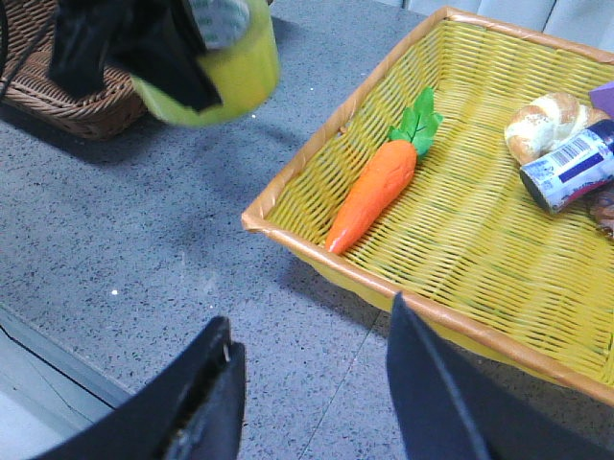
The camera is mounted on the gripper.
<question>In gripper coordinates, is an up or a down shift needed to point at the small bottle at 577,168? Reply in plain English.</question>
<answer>In gripper coordinates, the vertical direction toward the small bottle at 577,168 is down.</answer>
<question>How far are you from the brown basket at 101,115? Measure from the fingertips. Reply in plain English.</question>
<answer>Measured at the fingertips, my distance to the brown basket at 101,115 is 14.3 inches.</answer>
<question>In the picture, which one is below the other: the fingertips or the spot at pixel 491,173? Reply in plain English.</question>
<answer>The fingertips appear below the spot at pixel 491,173 in the picture.</answer>
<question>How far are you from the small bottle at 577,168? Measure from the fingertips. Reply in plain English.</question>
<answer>Measured at the fingertips, my distance to the small bottle at 577,168 is 13.7 inches.</answer>
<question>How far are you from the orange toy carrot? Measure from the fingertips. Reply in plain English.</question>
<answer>Measured at the fingertips, my distance to the orange toy carrot is 11.4 inches.</answer>
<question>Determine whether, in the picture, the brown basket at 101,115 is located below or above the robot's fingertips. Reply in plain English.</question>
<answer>In the picture, the brown basket at 101,115 is above the robot's fingertips.</answer>
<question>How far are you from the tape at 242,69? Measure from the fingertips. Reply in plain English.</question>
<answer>Measured at the fingertips, my distance to the tape at 242,69 is 9.2 inches.</answer>
